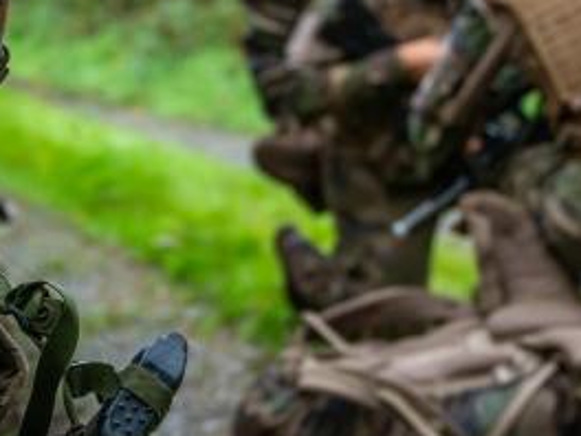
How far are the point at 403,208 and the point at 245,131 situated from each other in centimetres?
891

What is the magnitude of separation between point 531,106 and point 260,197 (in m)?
1.86

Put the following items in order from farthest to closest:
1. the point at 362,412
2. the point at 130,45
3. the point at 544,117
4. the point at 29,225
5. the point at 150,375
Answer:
the point at 130,45 → the point at 29,225 → the point at 544,117 → the point at 362,412 → the point at 150,375

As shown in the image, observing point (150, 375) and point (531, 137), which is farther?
point (531, 137)

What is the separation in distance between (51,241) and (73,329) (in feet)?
27.4

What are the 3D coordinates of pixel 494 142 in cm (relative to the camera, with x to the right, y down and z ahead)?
(85, -32, 723)

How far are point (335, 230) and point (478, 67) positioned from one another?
2031mm

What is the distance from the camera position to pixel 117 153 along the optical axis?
42.8 ft

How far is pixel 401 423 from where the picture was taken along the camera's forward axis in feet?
17.6

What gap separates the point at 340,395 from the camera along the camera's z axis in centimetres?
537

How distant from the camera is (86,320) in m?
8.67

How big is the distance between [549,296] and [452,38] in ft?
3.37

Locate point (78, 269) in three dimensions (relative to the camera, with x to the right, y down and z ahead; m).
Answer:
(-1.22, 0.30, 10.00)

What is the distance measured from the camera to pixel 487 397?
5381 millimetres

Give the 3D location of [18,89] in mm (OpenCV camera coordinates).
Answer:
(-3457, -1638, 21997)

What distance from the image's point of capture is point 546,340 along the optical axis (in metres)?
5.50

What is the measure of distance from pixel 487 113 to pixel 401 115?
0.85 meters

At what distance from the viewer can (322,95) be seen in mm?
7729

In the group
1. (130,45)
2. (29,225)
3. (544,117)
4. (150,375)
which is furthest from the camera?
(130,45)

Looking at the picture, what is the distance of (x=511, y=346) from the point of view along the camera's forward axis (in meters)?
5.56

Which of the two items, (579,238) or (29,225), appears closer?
(579,238)

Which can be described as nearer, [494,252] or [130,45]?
[494,252]

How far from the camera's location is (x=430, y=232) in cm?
774
